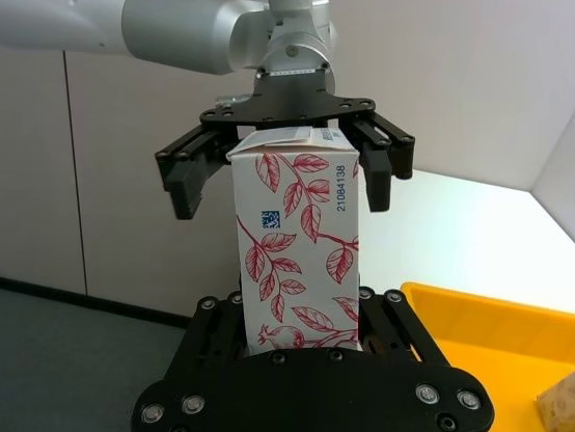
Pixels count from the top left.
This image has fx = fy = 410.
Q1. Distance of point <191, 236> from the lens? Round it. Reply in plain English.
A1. I'd say 101 centimetres.

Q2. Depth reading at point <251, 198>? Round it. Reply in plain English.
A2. Its depth is about 12 centimetres.

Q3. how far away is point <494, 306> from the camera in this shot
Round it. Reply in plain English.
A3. Roughly 41 centimetres from the viewpoint.

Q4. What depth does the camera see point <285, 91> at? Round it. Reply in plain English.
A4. Approximately 24 centimetres.

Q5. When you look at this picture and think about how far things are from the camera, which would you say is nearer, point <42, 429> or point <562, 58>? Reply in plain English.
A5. The closer one is point <562, 58>.

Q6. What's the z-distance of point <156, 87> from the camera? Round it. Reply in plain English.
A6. About 82 centimetres.

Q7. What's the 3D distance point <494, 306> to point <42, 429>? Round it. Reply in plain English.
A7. It's about 98 centimetres.

